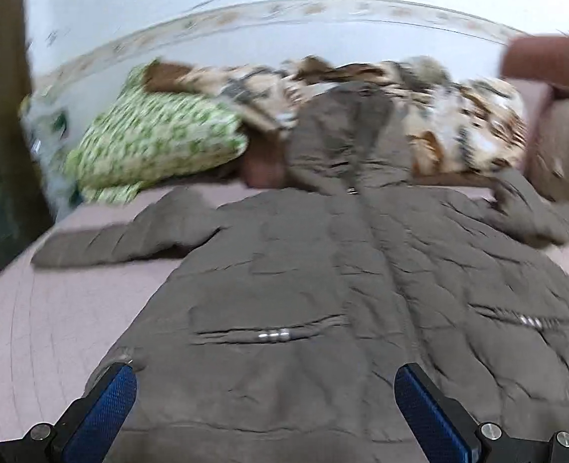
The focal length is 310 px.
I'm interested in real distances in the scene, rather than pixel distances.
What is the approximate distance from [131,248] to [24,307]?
0.681ft

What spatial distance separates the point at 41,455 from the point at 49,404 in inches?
9.67

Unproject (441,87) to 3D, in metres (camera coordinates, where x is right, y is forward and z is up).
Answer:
(0.493, 0.805, 0.470)

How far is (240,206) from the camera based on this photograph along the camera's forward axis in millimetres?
567

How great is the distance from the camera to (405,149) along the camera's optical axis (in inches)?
24.10

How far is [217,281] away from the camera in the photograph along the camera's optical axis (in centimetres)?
31.5

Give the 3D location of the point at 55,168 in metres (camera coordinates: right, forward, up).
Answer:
(-0.811, 0.866, 0.262)

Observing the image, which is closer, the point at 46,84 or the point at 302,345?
the point at 302,345

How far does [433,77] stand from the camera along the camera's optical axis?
2.615ft

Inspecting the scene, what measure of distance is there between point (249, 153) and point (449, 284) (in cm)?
61.1

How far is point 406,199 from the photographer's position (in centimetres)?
53.5

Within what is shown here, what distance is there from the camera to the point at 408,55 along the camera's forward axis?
2.915ft

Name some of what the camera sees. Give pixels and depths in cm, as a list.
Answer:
- large grey-brown padded coat (318, 291): 29.4 cm
- green patterned pillow (159, 136): 67.4 cm
- floral blanket (458, 111): 70.9 cm
- pink quilted bed (19, 337): 27.4 cm

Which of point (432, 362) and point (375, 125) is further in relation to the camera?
point (375, 125)

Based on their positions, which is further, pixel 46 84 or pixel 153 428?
pixel 46 84

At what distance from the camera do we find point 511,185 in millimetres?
423

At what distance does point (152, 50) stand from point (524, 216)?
1174 mm

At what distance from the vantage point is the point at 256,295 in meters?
0.291
